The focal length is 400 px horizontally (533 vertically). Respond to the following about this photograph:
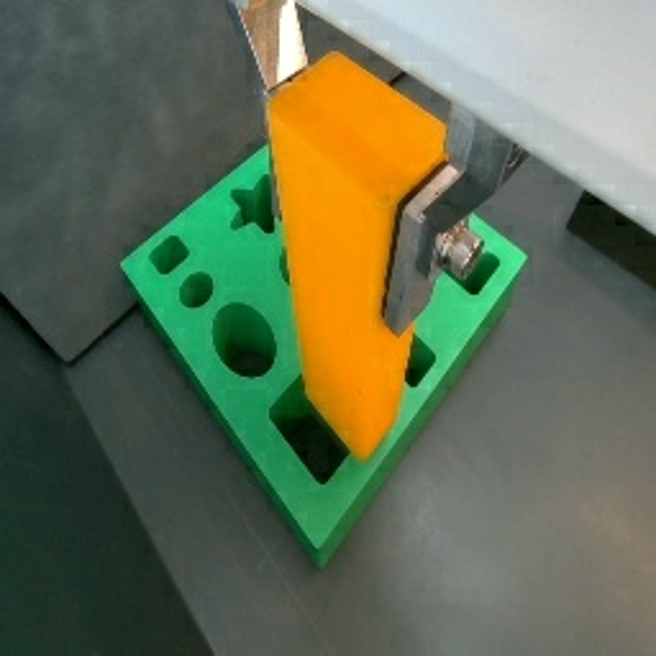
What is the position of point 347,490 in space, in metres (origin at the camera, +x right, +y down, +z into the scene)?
(0.016, 0.071, 0.238)

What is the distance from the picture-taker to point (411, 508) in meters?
0.280

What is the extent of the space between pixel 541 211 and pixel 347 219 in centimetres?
36.0

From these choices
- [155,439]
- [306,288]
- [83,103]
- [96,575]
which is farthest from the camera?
[83,103]

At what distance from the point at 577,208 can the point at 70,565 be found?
1.460 feet

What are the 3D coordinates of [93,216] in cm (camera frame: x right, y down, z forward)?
(-19.3, -7.3, 34.0)

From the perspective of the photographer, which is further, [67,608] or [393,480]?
[393,480]

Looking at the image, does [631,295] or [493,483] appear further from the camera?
[631,295]

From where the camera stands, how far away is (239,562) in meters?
0.268

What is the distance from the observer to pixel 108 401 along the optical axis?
12.76 inches

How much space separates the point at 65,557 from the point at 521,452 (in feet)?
0.962

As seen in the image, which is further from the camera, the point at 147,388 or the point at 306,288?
the point at 147,388

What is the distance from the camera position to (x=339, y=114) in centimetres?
12.1

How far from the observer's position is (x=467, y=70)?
0.070 meters

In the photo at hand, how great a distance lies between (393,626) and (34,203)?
0.354 metres

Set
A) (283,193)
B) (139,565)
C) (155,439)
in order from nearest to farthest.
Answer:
(283,193)
(139,565)
(155,439)

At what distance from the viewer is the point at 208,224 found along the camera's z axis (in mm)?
337

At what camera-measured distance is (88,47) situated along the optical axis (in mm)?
329

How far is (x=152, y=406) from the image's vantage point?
12.61 inches

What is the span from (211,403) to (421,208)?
21.4 centimetres

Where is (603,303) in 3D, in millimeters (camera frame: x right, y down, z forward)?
(250, -18, 351)

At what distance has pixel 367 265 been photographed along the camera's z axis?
0.124 m

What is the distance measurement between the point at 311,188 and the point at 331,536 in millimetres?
166
